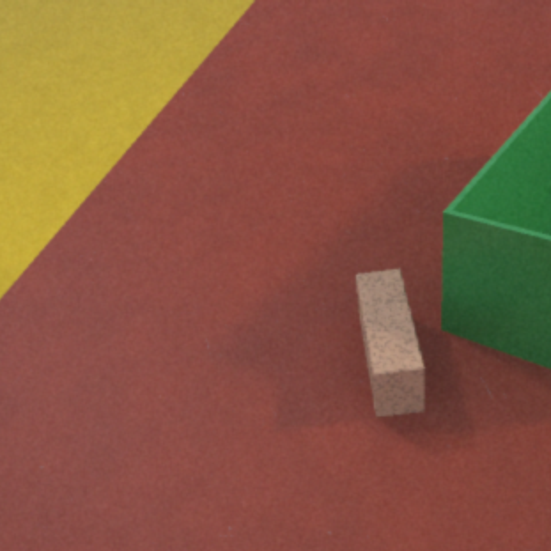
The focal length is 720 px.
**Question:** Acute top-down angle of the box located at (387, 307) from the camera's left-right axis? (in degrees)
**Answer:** about 88 degrees

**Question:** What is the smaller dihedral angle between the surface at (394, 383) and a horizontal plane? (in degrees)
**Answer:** about 90 degrees

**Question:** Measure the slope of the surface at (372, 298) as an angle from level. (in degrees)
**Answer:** about 0 degrees

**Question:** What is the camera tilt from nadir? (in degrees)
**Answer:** about 51 degrees

